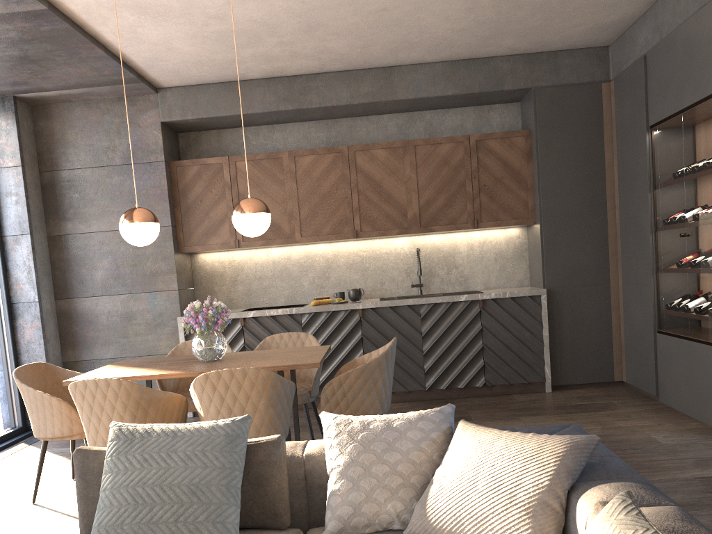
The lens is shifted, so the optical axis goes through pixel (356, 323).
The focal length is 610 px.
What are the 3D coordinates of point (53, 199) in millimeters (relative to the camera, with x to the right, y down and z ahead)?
(-2830, -1163, 5753)

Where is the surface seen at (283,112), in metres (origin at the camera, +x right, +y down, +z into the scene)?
(-0.67, -1.95, 5.66)

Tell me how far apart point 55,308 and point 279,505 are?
4.53 m

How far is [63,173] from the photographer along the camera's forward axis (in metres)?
5.73

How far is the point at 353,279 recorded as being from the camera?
20.3 feet

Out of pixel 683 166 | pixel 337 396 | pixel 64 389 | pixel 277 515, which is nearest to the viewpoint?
pixel 277 515

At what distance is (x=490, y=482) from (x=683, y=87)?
3.68 metres

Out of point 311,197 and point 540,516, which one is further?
point 311,197

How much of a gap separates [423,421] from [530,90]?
4.35 meters

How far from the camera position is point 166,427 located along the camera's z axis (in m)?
2.19

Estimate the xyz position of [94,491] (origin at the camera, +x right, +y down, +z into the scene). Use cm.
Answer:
(-94, 61, 222)

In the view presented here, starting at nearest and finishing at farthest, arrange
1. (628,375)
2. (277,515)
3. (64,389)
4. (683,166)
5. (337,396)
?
(277,515)
(337,396)
(64,389)
(683,166)
(628,375)

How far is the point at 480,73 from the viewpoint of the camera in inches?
217

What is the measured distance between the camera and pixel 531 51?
17.8 feet

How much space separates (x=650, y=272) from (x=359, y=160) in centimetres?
271

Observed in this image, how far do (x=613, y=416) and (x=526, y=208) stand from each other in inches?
82.9

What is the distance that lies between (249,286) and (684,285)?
12.8 ft

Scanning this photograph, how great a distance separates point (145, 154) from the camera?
5682mm

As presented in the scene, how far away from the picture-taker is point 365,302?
5629mm

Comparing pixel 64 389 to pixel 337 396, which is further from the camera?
pixel 64 389

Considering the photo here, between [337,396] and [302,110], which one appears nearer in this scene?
[337,396]

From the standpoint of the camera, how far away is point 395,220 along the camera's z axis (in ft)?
19.0

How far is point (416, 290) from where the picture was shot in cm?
618
